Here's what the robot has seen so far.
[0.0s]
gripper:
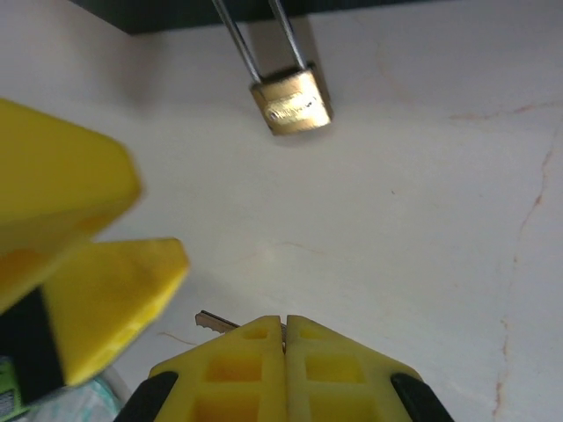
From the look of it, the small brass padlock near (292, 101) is 6 inches from the camera.
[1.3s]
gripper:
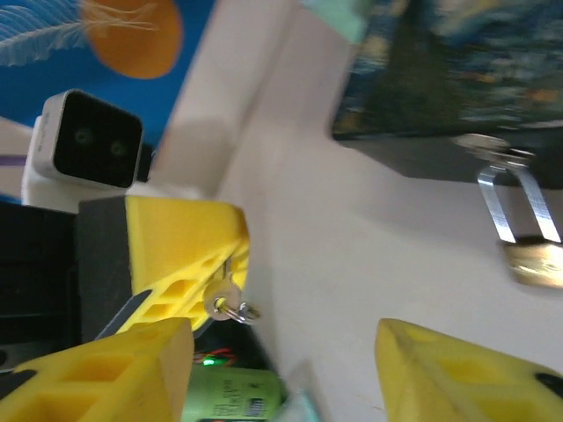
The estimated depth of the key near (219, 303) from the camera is 5 inches.
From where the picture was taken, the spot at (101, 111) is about 7 inches away.
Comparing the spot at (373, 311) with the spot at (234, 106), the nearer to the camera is the spot at (373, 311).
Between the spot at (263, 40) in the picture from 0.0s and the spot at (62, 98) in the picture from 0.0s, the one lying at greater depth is the spot at (62, 98) in the picture from 0.0s.
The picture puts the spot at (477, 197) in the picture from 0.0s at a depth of 5 inches.
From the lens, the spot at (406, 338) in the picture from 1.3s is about 3 inches away.
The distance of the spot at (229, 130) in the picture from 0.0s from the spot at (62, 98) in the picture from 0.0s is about 6 inches.
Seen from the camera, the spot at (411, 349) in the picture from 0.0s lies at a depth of 6 inches.
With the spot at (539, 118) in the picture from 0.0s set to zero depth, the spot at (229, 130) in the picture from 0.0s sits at 2 inches.
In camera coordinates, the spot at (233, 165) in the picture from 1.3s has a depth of 27 inches.
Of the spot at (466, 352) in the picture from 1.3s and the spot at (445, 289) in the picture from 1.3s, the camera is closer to the spot at (466, 352) in the picture from 1.3s.
